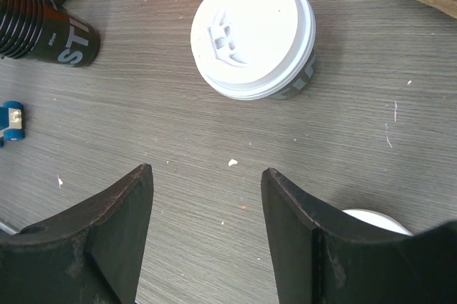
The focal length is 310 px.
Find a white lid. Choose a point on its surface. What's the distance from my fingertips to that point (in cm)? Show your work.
Where the fingertips would meet: pixel (206, 173), depth: about 14.9 cm
White lid: pixel (251, 26), depth: about 20.9 cm
Forward = object depth - fingertip depth = 20.9 - 14.9 = 6.0 cm
Right of the fingertips: about 2.9 cm
Down from the fingertips: about -9.2 cm
Total distance = sqrt(forward^2 + right^2 + down^2) = sqrt(6.0^2 + 2.9^2 + (-9.2)^2) = 11.4 cm
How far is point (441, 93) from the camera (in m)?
0.238
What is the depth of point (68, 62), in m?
0.417
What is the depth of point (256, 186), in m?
0.305
